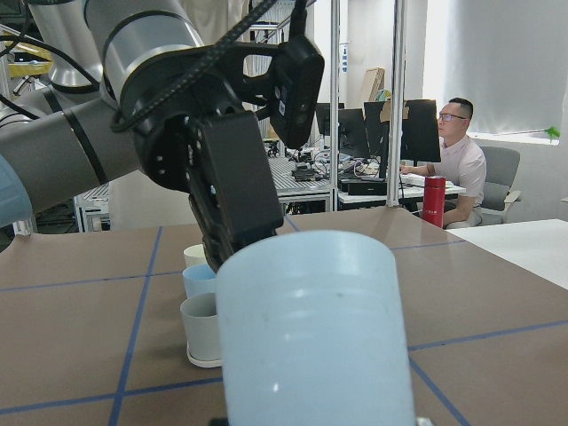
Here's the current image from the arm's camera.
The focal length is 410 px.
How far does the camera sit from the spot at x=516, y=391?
The depth is 20.4 inches.
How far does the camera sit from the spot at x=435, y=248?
The depth is 40.6 inches.
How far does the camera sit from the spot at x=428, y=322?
The depth is 27.1 inches.
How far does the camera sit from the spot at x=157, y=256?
The depth is 40.6 inches.
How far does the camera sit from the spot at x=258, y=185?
The depth is 8.1 inches.
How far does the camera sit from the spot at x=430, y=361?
The depth is 23.0 inches.
